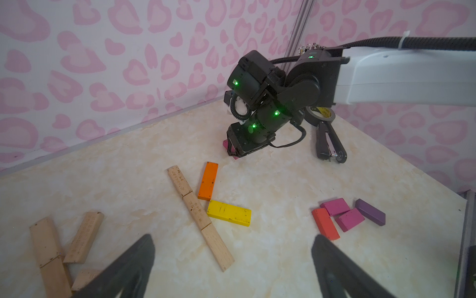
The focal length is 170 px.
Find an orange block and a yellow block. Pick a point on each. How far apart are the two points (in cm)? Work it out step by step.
Orange block: pixel (207, 185), depth ~ 37.4 cm
Yellow block: pixel (235, 214), depth ~ 34.2 cm
Offset across the image ~ 8.0 cm
Depth offset = 37.4 - 34.2 = 3.2 cm
Straight-line distance = sqrt(offset across the image**2 + depth offset**2) = sqrt(8.0**2 + 3.2**2) = 8.6 cm
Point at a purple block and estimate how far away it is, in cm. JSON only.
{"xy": [369, 211], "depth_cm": 38.8}
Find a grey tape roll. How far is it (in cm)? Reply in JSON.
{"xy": [316, 114], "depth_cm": 58.8}
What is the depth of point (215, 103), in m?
0.590
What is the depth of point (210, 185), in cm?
37.6
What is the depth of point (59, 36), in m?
0.307
